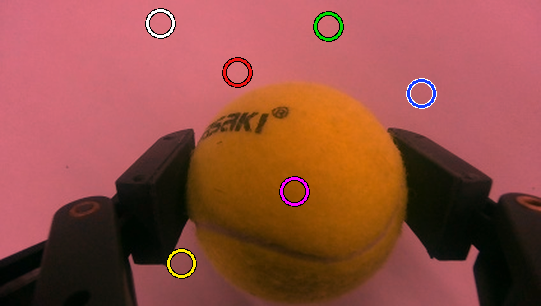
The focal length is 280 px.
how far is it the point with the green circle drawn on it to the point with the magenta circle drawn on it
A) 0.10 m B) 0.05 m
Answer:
A
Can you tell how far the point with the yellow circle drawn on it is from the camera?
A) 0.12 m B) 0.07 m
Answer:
A
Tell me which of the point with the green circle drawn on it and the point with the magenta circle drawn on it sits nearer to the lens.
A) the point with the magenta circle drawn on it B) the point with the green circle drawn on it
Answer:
A
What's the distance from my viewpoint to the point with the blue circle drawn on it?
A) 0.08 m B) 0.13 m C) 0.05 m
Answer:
B
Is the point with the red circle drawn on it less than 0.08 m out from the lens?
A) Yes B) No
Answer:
B
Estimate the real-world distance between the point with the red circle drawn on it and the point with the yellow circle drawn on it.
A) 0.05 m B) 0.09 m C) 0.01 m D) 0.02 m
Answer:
B
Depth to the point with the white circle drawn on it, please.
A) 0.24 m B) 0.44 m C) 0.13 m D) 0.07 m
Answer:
C
